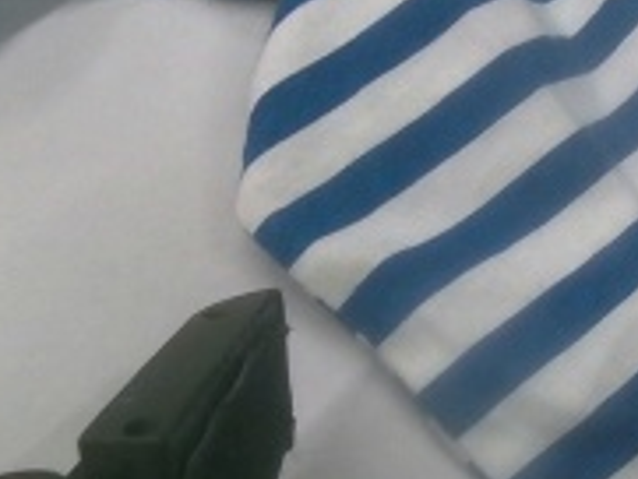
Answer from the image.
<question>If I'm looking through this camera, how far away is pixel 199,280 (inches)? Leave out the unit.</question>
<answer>5.3</answer>
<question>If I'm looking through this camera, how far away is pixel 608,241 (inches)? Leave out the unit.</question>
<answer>5.1</answer>
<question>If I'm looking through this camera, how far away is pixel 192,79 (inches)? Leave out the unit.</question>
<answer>6.3</answer>
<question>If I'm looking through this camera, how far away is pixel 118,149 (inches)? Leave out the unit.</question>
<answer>6.0</answer>
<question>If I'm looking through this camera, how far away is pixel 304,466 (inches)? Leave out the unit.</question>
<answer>4.5</answer>
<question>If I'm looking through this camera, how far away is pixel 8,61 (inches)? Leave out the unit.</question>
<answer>6.6</answer>
